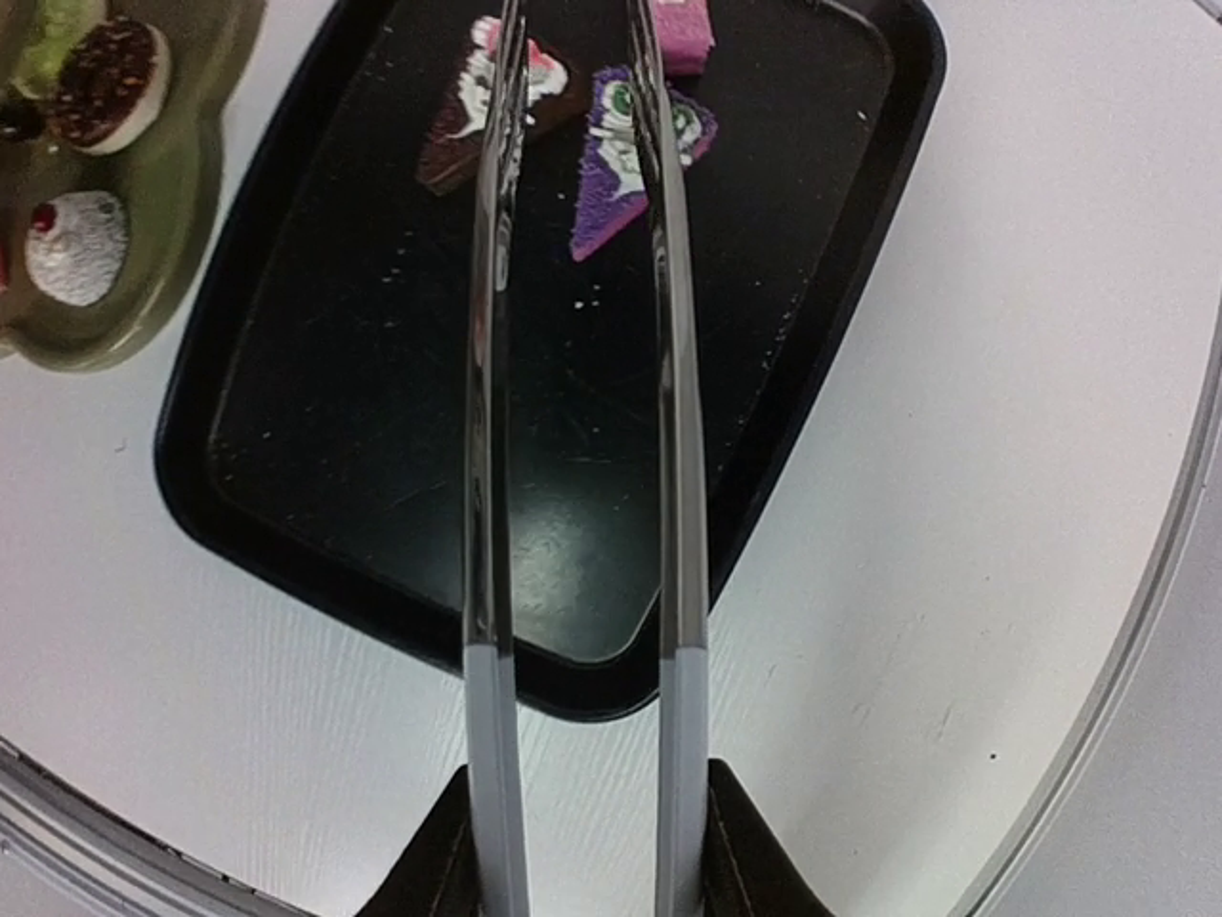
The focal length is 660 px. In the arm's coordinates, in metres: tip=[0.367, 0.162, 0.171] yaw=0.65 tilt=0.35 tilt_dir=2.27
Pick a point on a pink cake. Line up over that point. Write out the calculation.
Pink cake: pixel (684, 29)
Spot straight below the gripper: (600, 538)
Gap right in the picture ≈ 0.034 m
Gap up in the picture ≈ 0.195 m
Picture right, in the arm's axes = (cos(yaw), sin(yaw)) = (cos(0.65), sin(0.65)) = (0.796, 0.605)
Picture up, in the arm's axes = (-sin(yaw), cos(yaw)) = (-0.605, 0.796)
Move = gap right × picture right + gap up × picture up = 0.034 × (0.796, 0.605) + 0.195 × (-0.605, 0.796) = (-0.091, 0.176) m
Target = tip + move = (0.367, 0.162) + (-0.091, 0.176) = (0.276, 0.338) m
Length of the move = √((-0.091)² + 0.176²) = 0.198 m
Lined up to begin with (within 0.02 m)? 0.198 ≥ 0.02, so no
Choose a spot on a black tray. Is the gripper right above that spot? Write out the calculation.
Black tray: pixel (312, 438)
Spot straight below the gripper: (600, 538)
Gap right in the picture ≈ -0.122 m
Gap up in the picture ≈ 0.043 m
Picture right, in the arm's axes = (cos(yaw), sin(yaw)) = (cos(0.65), sin(0.65)) = (0.796, 0.605)
Picture up, in the arm's axes = (-sin(yaw), cos(yaw)) = (-0.605, 0.796)
Move = gap right × picture right + gap up × picture up = -0.122 × (0.796, 0.605) + 0.043 × (-0.605, 0.796) = (-0.123, -0.040) m
Target = tip + move = (0.367, 0.162) + (-0.123, -0.040) = (0.244, 0.122) m
Length of the move = √((-0.123)² + (-0.040)²) = 0.129 m
Lined up (within 0.02 m)? 0.129 ≥ 0.02, so no
